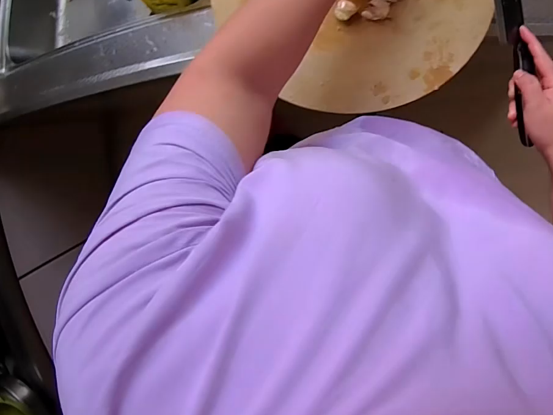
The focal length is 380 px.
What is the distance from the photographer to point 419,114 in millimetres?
1126

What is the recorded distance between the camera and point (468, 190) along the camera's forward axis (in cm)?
28.1

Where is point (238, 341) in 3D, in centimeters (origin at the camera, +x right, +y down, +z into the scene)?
(-1.9, 5.7, 15.5)

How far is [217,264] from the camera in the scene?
0.18 meters

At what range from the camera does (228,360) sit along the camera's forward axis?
15.1 centimetres

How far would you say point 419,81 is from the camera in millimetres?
431

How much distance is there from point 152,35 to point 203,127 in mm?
433

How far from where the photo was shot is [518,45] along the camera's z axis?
31.9 centimetres

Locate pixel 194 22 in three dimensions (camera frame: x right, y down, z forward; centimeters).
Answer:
(-14.7, -27.9, 54.1)

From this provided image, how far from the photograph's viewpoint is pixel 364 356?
158 millimetres

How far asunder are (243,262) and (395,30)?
387 mm

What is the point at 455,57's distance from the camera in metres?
0.41

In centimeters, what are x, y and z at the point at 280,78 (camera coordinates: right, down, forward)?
(0.0, -10.2, 29.1)

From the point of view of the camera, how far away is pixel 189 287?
0.17 meters
